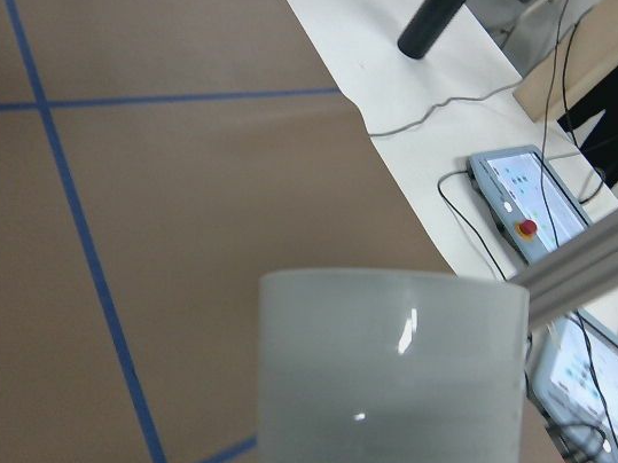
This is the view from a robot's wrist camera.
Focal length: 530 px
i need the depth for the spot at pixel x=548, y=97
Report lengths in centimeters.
roughly 113.5 centimeters
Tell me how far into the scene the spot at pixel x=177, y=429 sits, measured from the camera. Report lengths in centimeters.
roughly 45.1 centimeters
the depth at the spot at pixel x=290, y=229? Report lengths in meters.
roughly 0.606 meters
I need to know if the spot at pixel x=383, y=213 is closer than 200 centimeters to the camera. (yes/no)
yes
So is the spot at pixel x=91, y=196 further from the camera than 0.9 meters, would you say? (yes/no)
no
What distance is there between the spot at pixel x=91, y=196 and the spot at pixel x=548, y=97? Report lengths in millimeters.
roughly 990 millimeters
